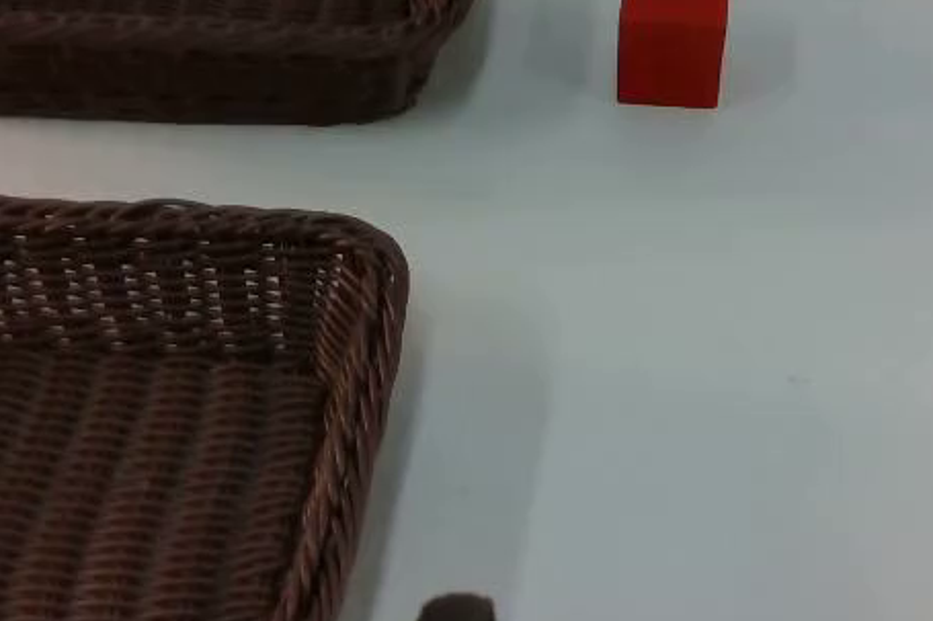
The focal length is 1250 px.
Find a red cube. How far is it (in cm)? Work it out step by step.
Pixel: (675, 27)
Opposite edges: (620, 29), (727, 35)
Apparent size = √((727 − 620)² + (35 − 29)²) = 107 px
Real size ≈ 4.8 cm
Distance from the camera = focal length × real size ÷ apparent size = 1250 × 4.8 ÷ 107 = 56.1 cm
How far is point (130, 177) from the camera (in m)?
0.575
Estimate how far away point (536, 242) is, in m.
0.543
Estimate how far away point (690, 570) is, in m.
0.437
